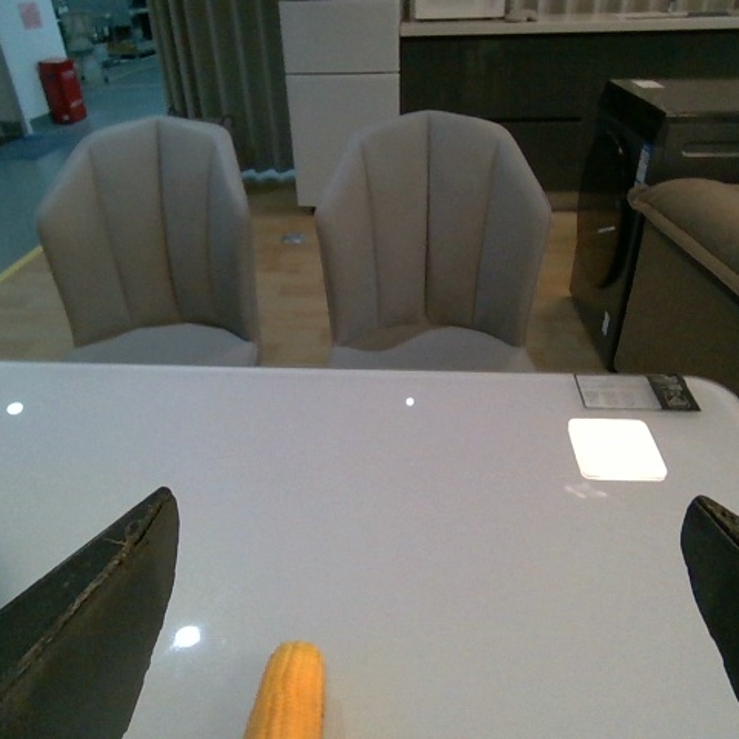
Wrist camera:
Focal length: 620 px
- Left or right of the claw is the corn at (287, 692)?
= left
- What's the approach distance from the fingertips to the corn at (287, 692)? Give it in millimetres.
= 148
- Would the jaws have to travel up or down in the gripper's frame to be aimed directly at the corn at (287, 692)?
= down
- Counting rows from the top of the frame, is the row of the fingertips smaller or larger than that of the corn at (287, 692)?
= smaller
